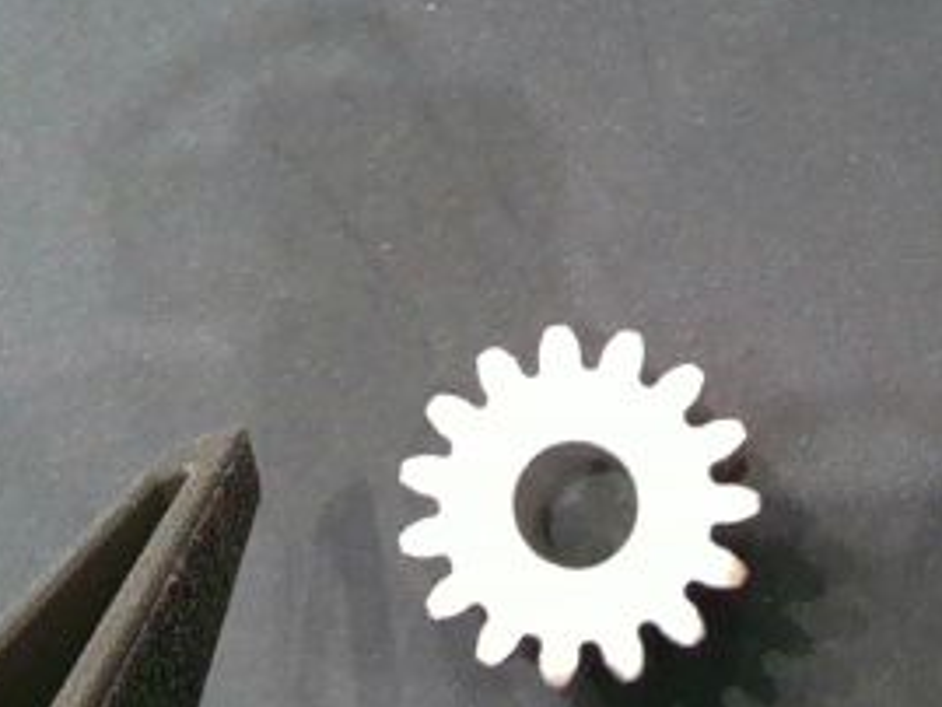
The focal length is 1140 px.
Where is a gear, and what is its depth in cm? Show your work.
Position in the image: (579, 404)
Edge pixels: (439, 507), (758, 507)
Size in pixels = 758 - 439 = 319 px
Actual size ≈ 3.7 cm
Depth = focal length * actual size / size in pixels = 1140 * 3.7 / 319 = 13.2 cm
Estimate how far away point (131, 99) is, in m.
0.17
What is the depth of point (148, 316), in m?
0.16
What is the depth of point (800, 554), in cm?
15.2
